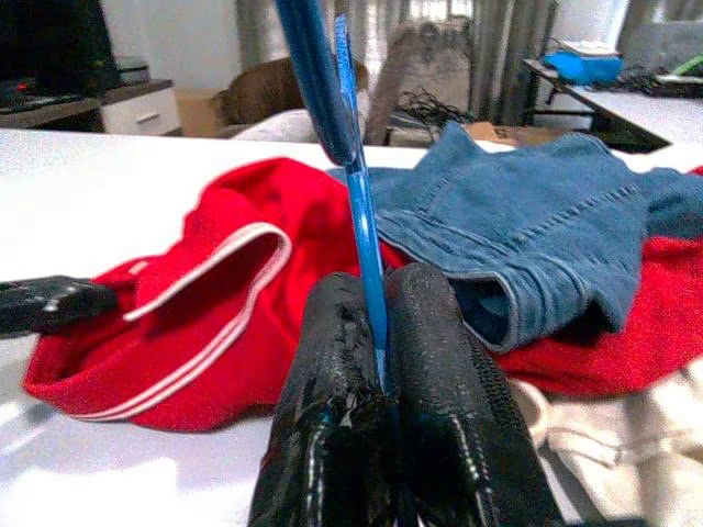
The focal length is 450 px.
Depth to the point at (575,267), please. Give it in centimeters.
About 21.2 cm.
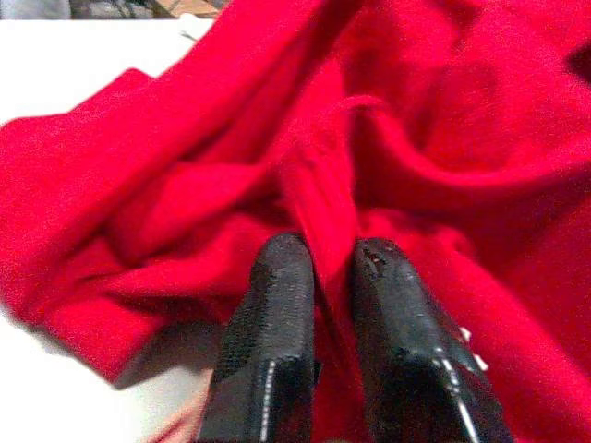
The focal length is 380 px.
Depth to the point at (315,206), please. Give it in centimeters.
About 8.9 cm.
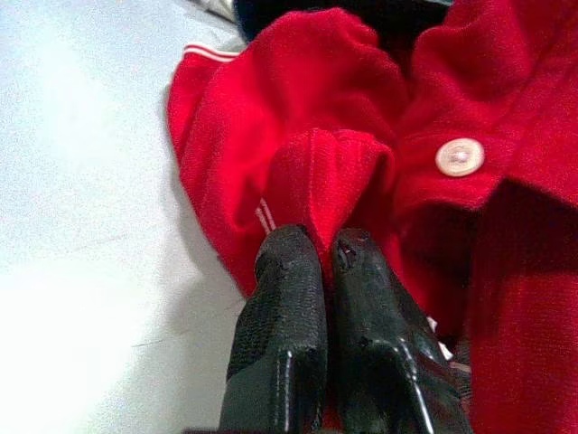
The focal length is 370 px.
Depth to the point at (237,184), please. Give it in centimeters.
About 14.1 cm.
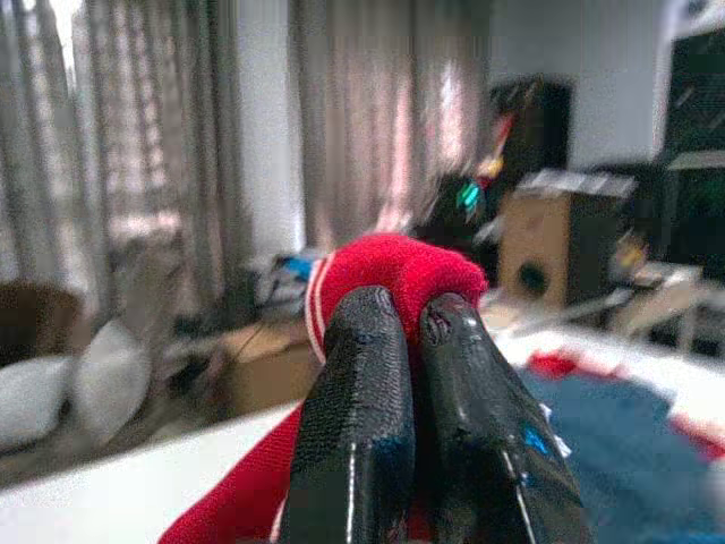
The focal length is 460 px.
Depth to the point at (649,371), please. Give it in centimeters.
About 86.6 cm.
